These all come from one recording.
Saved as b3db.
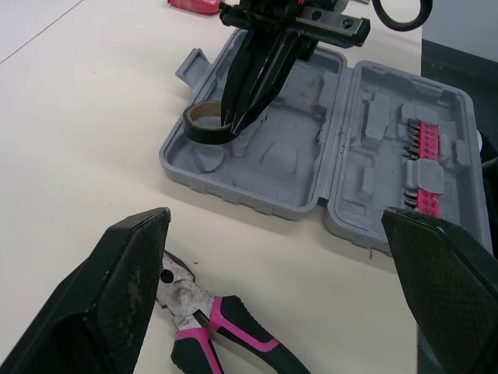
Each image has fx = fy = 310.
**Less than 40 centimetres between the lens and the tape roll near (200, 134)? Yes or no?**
yes

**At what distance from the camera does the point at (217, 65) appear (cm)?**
28.0 centimetres

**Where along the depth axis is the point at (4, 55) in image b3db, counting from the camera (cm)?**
28.9 centimetres

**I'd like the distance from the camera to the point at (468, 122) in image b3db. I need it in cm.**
27.7 centimetres

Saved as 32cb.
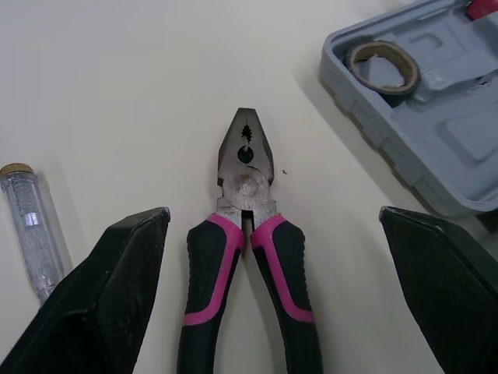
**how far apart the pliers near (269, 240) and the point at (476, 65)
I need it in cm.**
17.3 centimetres

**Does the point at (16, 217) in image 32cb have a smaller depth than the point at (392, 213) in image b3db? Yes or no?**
no

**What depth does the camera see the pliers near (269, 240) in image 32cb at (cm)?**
12.1 centimetres

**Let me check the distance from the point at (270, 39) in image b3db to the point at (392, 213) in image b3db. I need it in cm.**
14.4 centimetres

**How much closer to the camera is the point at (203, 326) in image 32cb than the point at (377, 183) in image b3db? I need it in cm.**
13.8 centimetres

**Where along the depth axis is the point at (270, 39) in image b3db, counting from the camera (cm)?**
19.3 centimetres

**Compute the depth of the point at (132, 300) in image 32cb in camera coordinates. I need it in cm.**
6.9 centimetres

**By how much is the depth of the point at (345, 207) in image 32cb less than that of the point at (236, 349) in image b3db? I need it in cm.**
2.8 centimetres

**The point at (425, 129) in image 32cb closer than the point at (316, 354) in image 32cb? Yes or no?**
no

